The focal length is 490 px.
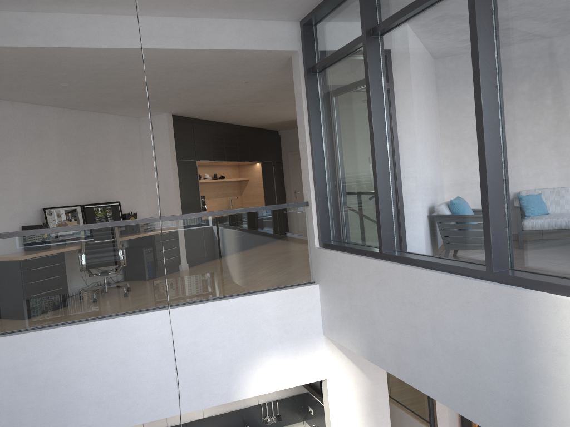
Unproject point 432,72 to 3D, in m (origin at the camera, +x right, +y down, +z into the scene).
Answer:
(1.04, -1.00, 3.49)

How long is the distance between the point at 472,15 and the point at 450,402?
2.52 metres

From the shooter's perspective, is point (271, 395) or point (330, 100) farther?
point (271, 395)

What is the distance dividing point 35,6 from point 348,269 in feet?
11.8

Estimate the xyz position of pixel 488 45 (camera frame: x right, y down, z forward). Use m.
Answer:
(1.20, -1.00, 2.92)

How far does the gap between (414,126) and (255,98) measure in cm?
441

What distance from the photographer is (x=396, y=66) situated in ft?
12.7

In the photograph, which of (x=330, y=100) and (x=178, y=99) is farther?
(x=178, y=99)

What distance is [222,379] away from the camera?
4985mm

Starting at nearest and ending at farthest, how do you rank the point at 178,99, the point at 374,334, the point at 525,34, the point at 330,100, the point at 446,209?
the point at 525,34 < the point at 446,209 < the point at 374,334 < the point at 330,100 < the point at 178,99

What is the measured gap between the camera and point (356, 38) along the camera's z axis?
4.27 meters

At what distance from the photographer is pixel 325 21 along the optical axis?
493 cm

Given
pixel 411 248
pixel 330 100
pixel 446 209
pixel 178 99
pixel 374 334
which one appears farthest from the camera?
pixel 178 99

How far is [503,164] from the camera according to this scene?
9.73ft

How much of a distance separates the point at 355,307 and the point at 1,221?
179 inches

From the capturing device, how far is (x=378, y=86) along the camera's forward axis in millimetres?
4070

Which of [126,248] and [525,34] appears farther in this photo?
[126,248]

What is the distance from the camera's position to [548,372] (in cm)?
261

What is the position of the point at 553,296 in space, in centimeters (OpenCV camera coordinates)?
(137, 43, 253)

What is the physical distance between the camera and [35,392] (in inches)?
173

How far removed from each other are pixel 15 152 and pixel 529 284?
6197 mm

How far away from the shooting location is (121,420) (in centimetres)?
465

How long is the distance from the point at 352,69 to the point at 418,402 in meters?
4.98
